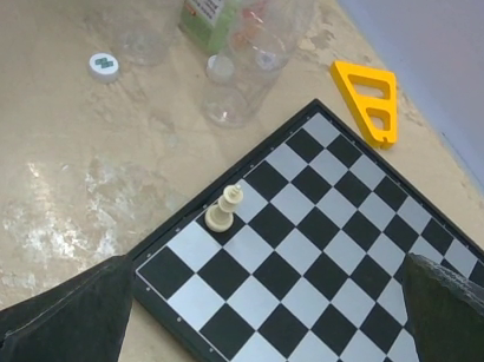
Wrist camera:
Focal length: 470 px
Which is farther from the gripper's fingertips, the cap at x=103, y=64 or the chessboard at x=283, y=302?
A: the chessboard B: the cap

B

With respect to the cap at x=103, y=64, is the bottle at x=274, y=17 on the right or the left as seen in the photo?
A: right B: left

A

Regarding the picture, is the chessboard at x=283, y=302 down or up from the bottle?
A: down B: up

A

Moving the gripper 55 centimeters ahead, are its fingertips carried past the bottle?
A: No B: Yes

B

